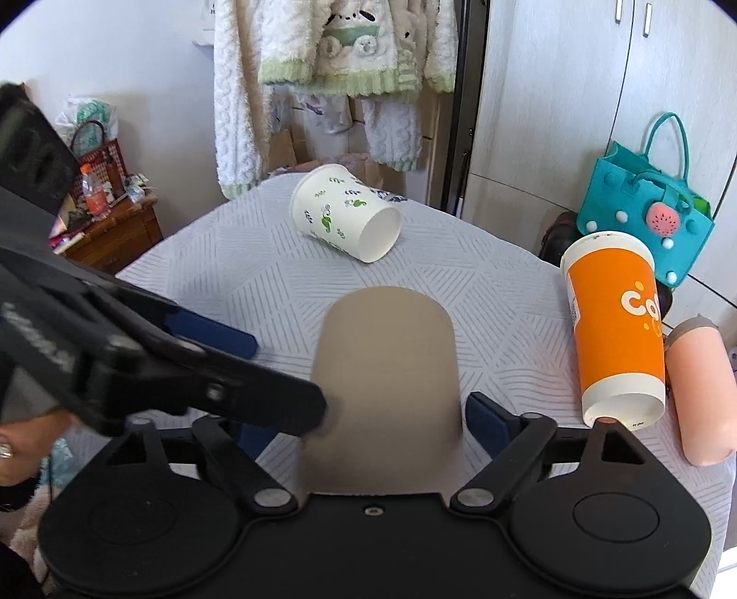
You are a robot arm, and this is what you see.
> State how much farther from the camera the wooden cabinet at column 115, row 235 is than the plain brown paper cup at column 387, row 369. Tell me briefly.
My estimate is 645 millimetres.
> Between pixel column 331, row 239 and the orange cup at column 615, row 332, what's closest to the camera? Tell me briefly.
It's the orange cup at column 615, row 332.
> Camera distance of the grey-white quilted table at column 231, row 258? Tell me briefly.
Depth: 301 millimetres.
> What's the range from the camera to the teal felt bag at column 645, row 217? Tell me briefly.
Somewhere near 510 millimetres.
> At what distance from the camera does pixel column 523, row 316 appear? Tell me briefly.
259 millimetres or so.
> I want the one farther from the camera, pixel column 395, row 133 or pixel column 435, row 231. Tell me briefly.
Pixel column 395, row 133 is the farther one.
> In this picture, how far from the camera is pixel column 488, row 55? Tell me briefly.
Its depth is about 634 millimetres.
